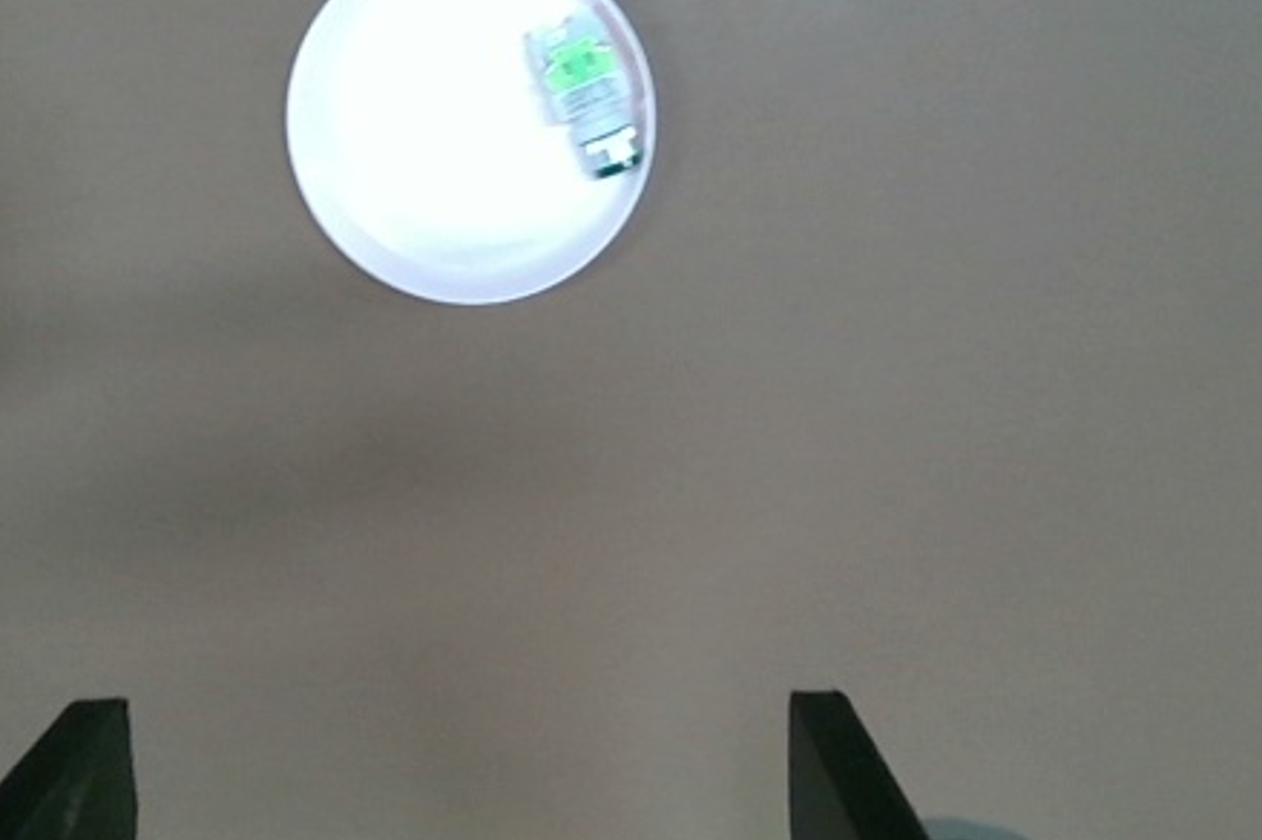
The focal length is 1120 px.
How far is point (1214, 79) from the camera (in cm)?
56.6
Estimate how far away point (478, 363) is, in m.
0.602
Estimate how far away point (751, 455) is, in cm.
61.0
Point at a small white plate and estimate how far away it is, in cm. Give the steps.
Location: (435, 162)
Opposite edges: (288, 119), (653, 119)
Size in the image = 653 - 288 = 365 px
True size ≈ 18.4 cm
Depth = focal length · true size / size in the image = 1120 · 18.4 / 365 = 56.5 cm
